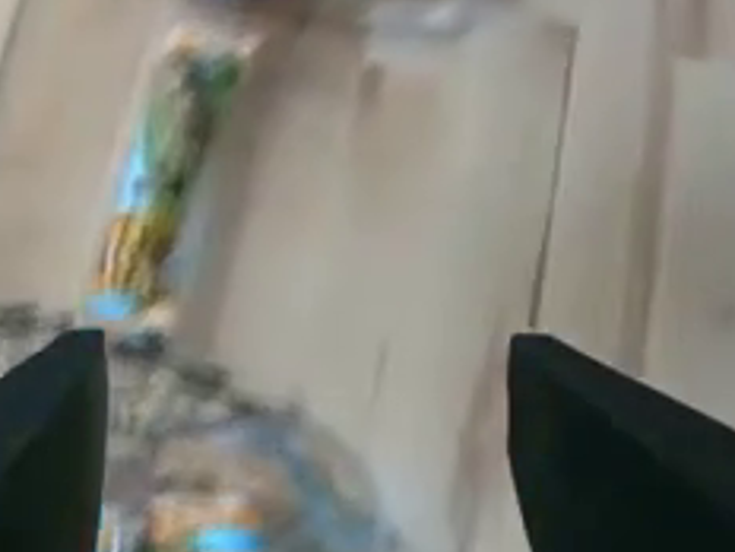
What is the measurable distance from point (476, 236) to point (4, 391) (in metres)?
0.339

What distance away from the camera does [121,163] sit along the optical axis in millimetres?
393

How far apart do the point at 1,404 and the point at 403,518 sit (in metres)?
0.308

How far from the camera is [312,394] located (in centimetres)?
38.4

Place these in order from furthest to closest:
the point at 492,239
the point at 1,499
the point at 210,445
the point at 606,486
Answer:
the point at 492,239 → the point at 210,445 → the point at 606,486 → the point at 1,499

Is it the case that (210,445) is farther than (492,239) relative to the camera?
No

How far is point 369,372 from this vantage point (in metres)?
0.391

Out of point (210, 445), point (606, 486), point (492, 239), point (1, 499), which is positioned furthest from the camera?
point (492, 239)

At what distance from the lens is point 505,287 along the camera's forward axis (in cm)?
41.3

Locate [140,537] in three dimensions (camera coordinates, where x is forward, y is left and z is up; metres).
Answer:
(0.342, 0.076, -0.087)

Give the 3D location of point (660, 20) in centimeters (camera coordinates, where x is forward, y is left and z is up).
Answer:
(46.5, -12.6, 11.2)

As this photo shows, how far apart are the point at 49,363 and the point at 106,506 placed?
0.272 metres

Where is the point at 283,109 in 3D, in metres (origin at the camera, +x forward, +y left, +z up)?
(0.414, 0.035, 0.068)

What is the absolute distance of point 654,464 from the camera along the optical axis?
0.268ft

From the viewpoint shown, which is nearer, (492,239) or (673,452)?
(673,452)

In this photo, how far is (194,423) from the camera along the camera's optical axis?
366 millimetres

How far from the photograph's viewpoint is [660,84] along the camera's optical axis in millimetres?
455

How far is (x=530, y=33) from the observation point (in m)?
0.449

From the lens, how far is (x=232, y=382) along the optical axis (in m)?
0.377

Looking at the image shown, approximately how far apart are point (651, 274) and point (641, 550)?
1.164 feet

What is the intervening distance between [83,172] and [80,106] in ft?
0.094

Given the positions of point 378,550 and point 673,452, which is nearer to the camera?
point 673,452

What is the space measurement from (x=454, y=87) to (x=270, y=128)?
80 millimetres
